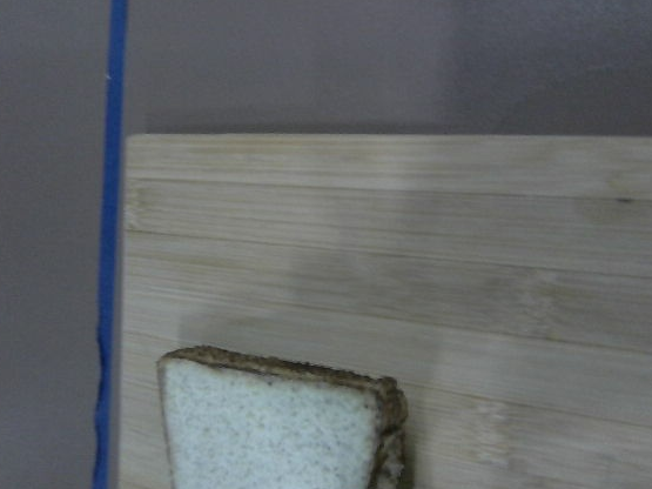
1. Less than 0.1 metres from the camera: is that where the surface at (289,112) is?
no
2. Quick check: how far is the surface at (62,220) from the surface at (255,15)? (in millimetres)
~138 millimetres
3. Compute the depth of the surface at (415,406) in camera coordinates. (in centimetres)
~19.3 centimetres
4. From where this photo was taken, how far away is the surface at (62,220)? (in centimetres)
~26.9 centimetres
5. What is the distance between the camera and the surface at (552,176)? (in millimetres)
~172 millimetres
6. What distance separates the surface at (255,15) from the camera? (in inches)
~8.9 inches
